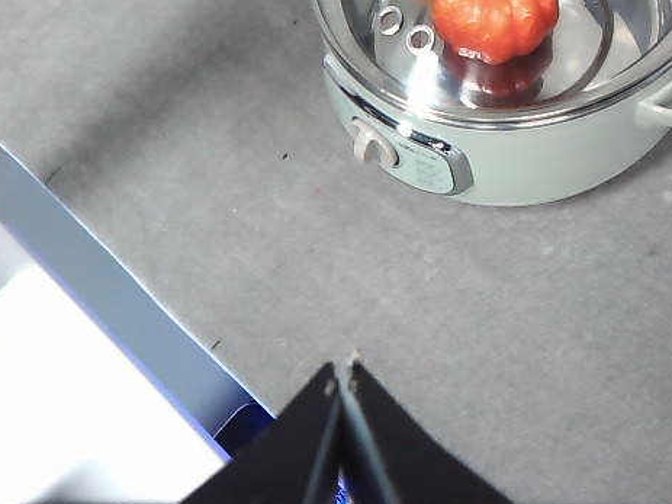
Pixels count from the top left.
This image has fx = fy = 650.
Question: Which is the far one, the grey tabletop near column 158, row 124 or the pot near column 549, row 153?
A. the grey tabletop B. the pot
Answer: A. the grey tabletop

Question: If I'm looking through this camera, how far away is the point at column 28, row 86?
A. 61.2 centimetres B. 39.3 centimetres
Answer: A. 61.2 centimetres

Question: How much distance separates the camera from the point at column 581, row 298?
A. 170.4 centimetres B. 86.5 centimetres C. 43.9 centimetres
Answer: C. 43.9 centimetres

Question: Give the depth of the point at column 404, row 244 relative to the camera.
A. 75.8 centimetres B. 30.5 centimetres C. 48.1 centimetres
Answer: C. 48.1 centimetres

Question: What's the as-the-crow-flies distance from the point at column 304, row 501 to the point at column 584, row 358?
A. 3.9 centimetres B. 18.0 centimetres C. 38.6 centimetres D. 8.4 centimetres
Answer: C. 38.6 centimetres

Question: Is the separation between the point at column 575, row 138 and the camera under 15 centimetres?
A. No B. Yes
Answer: A. No

